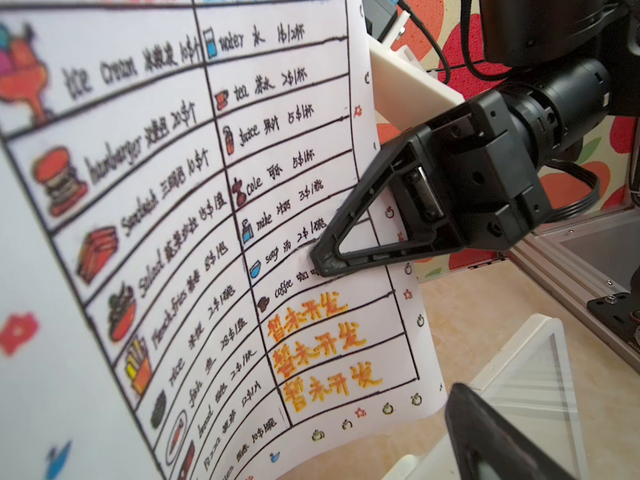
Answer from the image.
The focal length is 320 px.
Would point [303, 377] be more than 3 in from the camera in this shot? yes
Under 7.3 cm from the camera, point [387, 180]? no
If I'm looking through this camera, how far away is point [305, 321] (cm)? Close to 17 cm.
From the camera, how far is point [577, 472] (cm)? Around 29 cm.
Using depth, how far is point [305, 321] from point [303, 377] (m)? Straight line: 0.03 m.
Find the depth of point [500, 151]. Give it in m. Looks like 0.14 m.
